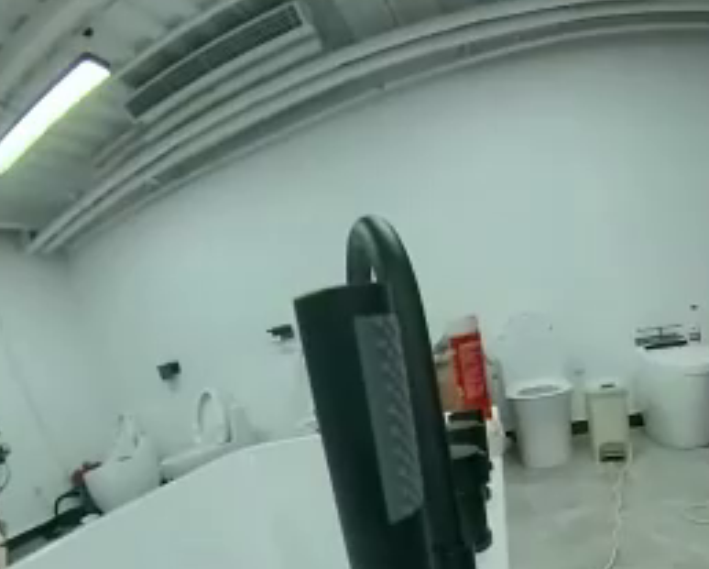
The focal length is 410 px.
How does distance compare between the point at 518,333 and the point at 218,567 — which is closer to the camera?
the point at 218,567

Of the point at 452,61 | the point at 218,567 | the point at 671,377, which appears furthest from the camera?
the point at 452,61

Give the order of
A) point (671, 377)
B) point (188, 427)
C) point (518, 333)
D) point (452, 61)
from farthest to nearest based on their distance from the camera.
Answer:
1. point (188, 427)
2. point (452, 61)
3. point (518, 333)
4. point (671, 377)

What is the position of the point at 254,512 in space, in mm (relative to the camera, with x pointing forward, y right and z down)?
(1209, -342, 735)

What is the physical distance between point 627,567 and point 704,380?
1.605 meters

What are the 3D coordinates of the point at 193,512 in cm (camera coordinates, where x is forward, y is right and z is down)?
(101.3, -47.1, 62.1)

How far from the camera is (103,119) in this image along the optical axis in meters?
3.805

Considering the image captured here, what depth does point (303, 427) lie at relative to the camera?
10.438 feet

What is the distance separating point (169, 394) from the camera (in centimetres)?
447.7

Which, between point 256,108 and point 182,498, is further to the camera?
point 256,108

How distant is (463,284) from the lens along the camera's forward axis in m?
3.564

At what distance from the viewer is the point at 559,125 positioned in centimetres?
344.8

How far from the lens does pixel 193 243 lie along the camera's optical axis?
4.467 meters

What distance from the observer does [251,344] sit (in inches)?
163.90

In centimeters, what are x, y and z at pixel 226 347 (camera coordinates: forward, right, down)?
(425.5, -133.3, 61.1)

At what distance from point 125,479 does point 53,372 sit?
5.750 feet

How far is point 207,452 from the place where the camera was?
3388mm

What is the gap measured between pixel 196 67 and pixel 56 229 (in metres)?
2.543

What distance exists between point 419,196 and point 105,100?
2901mm

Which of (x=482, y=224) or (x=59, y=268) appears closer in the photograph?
(x=482, y=224)

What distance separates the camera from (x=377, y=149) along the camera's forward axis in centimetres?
390.9

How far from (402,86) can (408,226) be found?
1.287 meters

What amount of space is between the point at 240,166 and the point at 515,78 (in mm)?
2653
